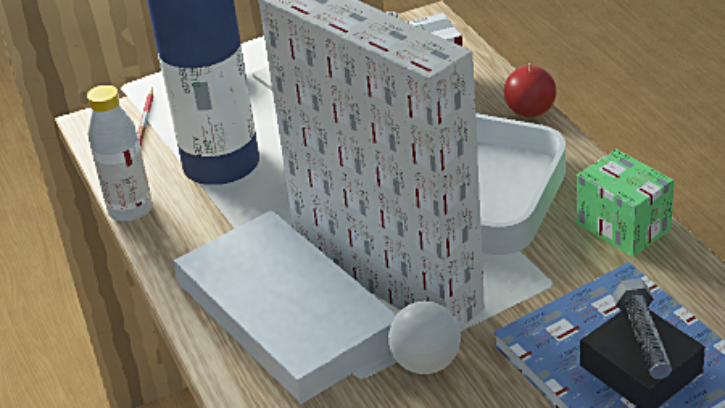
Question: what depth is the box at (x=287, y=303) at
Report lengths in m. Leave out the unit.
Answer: 1.30

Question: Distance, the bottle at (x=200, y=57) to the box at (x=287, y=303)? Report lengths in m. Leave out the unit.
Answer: 0.29

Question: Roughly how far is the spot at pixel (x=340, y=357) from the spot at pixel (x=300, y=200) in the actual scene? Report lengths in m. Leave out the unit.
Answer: 0.19

